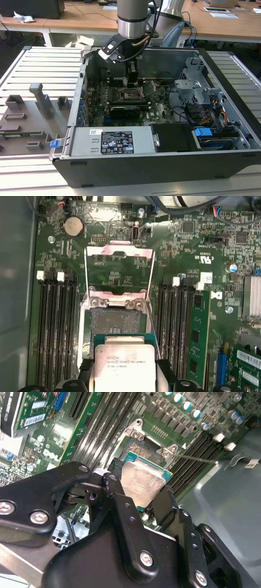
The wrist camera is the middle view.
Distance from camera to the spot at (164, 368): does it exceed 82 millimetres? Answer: yes
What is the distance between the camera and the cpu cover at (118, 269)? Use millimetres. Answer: 228
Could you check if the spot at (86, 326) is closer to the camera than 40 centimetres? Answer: yes
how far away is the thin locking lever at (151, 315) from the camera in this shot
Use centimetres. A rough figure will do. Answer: 23
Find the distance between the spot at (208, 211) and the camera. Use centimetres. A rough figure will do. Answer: 23
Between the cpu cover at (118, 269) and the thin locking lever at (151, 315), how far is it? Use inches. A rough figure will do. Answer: 2
